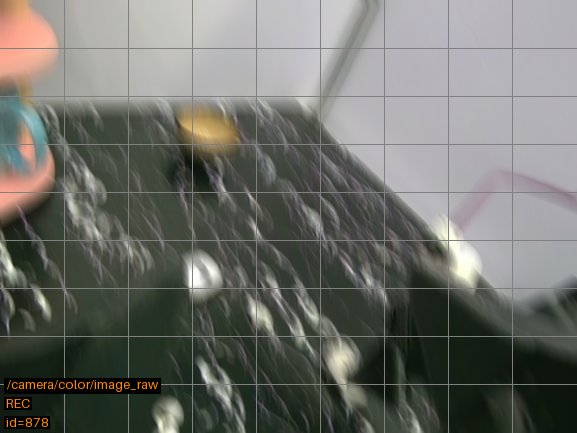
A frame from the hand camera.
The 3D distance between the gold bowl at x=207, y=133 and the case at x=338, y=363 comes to 43.9 centimetres.
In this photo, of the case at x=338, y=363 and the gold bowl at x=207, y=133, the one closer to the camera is the case.
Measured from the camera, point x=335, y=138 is 98.5 centimetres away.
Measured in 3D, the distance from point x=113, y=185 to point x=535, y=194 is 73.6 centimetres.
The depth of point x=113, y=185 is 59.6 centimetres.
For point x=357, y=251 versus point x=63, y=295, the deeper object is point x=357, y=251.
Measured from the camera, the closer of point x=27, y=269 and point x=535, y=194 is point x=27, y=269.
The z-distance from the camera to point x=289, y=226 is 67.7 centimetres.
